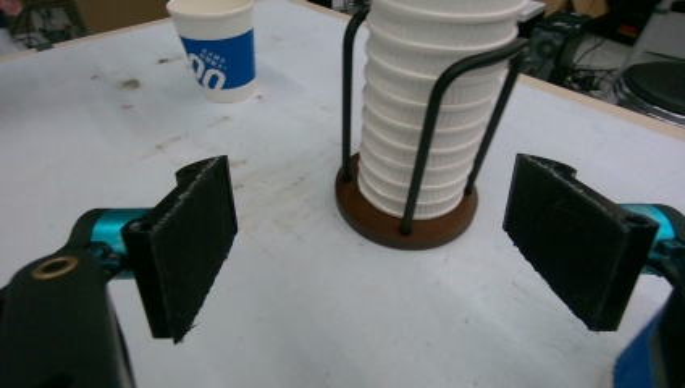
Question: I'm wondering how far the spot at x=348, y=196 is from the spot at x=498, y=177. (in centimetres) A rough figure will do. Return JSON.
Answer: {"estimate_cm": 13}

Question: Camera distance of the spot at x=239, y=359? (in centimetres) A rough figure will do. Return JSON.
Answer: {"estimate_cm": 18}

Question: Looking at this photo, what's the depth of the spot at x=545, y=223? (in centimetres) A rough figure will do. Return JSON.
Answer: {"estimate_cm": 9}

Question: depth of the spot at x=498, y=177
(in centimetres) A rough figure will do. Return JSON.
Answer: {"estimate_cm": 29}

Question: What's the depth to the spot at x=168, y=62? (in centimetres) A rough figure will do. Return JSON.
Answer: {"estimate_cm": 45}

